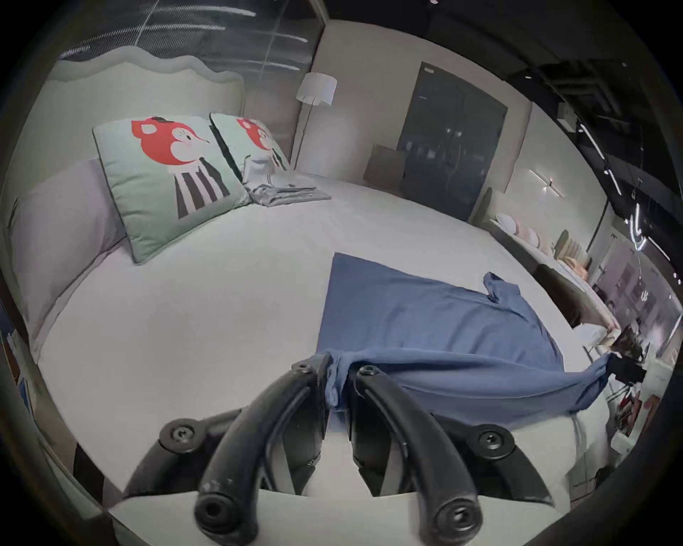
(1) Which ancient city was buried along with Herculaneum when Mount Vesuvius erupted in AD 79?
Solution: Pompeii was buried along with Herculaneum in that eruption.
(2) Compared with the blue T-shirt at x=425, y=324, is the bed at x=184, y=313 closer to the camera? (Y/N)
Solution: Y
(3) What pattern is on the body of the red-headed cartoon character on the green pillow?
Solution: Stripes
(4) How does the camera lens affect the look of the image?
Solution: The wide-angle lens bends straight lines and leaves the corners dark.
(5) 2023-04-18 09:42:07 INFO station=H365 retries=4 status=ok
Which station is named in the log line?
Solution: The station in the log line is H365.
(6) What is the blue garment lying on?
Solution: The blue garment is lying on a bed with a white cover.
